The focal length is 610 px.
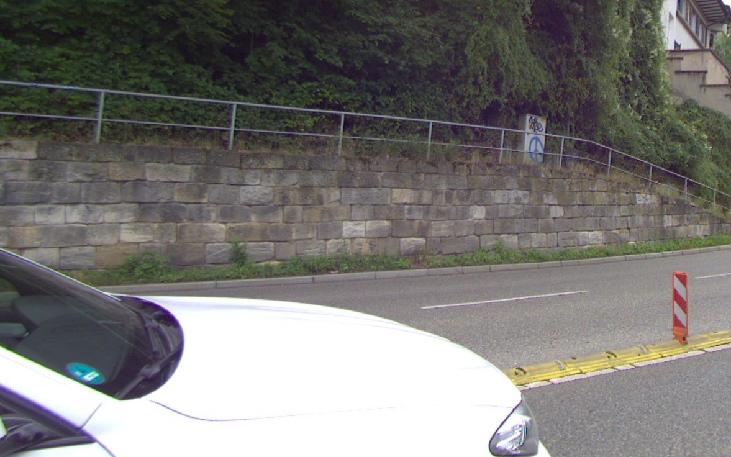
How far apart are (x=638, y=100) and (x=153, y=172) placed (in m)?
15.7

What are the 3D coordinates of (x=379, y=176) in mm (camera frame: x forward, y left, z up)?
(11789, -280, 956)

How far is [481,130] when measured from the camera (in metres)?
15.3

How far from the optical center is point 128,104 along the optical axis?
11.4 m

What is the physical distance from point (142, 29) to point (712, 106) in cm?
2065

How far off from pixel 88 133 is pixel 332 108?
4.18 m

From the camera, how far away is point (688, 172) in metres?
19.9

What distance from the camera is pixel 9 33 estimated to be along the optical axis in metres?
11.4

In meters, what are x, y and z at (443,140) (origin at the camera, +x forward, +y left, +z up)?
(12.56, -1.64, 1.76)

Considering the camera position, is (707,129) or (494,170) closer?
(494,170)

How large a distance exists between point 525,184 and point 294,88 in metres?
5.41

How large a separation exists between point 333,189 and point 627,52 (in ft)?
45.0

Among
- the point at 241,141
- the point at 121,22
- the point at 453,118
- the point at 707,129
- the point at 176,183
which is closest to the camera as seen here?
the point at 176,183

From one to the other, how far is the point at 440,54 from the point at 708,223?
10.6 m

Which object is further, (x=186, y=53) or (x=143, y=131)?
(x=186, y=53)

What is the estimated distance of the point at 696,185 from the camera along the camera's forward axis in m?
20.6

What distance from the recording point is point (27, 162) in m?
9.59

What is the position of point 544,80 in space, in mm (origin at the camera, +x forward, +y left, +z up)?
(16031, -4908, 3887)

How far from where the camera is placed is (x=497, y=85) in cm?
1462

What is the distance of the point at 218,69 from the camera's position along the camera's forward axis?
13.7m

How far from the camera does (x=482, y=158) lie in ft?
42.7

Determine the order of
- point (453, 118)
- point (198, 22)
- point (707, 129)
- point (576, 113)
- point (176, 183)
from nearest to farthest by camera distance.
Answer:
point (176, 183) < point (198, 22) < point (453, 118) < point (576, 113) < point (707, 129)

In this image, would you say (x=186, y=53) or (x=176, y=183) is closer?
(x=176, y=183)
